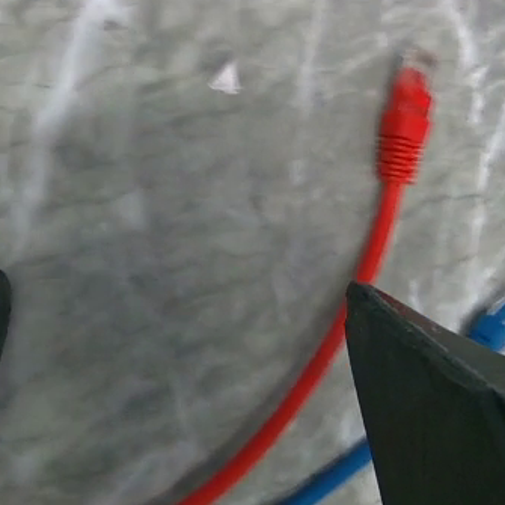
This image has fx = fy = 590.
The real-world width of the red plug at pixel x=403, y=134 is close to 15 mm.
